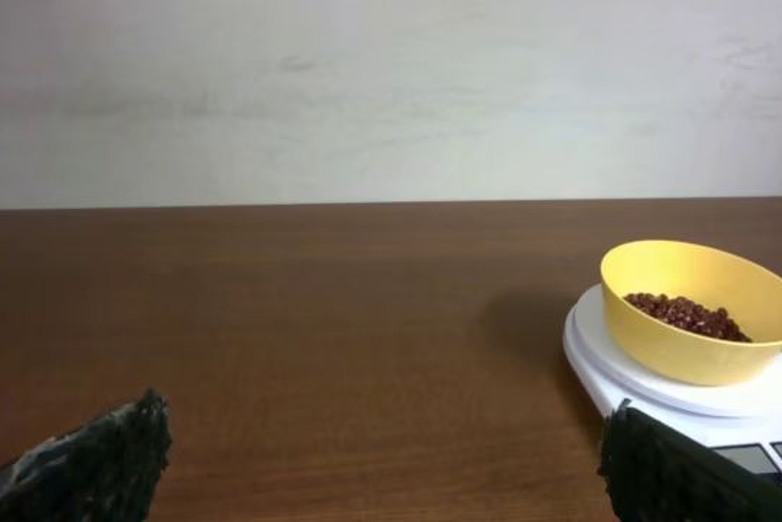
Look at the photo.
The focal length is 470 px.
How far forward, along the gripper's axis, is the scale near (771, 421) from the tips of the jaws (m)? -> Projected onto the approach axis, the distance from the fingertips to the scale comes to 0.145 meters.
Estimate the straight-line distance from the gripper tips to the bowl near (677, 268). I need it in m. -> Measured at the fingertips, my distance to the bowl is 0.344 meters.
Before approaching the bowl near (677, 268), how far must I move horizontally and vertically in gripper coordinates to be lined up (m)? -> The sideways and vertical offset from the gripper's axis to the bowl near (677, 268) is 0.218 meters right and 0.090 meters down.
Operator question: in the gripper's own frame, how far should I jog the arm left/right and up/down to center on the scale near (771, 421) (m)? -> Aligning the claw with the scale near (771, 421) in gripper coordinates takes 0.235 meters right and 0.143 meters down.
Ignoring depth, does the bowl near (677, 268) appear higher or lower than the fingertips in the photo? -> In the photo, the bowl near (677, 268) appears higher than the fingertips.
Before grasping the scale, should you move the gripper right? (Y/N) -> Y
